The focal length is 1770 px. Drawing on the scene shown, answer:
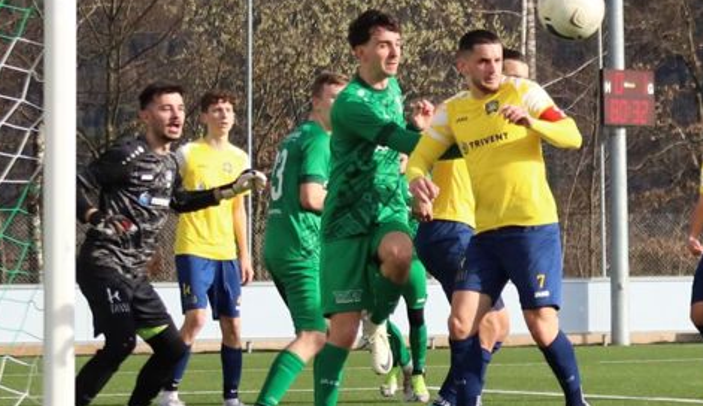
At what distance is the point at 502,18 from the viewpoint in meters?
34.3

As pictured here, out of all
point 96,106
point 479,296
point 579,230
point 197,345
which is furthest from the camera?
point 96,106

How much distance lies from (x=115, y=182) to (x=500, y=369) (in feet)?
24.0

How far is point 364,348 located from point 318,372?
12160 millimetres

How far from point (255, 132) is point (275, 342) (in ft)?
41.9

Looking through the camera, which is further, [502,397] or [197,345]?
[197,345]

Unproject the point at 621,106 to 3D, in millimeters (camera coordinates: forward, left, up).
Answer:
(20211, -3100, 1108)

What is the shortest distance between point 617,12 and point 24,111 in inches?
508

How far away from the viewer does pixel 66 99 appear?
22.9 feet

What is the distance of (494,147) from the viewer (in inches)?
291

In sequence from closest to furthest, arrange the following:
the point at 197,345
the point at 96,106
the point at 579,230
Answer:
the point at 197,345 < the point at 579,230 < the point at 96,106

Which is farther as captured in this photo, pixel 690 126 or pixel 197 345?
pixel 690 126

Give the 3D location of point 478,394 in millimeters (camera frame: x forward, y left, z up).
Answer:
(7574, -544, -824)

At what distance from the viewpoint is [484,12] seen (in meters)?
33.9

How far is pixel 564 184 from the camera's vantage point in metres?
31.0

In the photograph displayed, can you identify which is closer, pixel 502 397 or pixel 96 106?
pixel 502 397

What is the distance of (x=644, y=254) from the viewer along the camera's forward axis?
915 inches

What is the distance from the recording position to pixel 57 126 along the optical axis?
6.95 m

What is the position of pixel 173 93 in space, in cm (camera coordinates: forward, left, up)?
(865, 86, 53)

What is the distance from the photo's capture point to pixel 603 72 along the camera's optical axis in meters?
20.3

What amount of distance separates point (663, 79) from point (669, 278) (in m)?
14.1

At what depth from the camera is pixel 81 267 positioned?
8481 millimetres

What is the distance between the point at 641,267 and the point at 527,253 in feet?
53.2
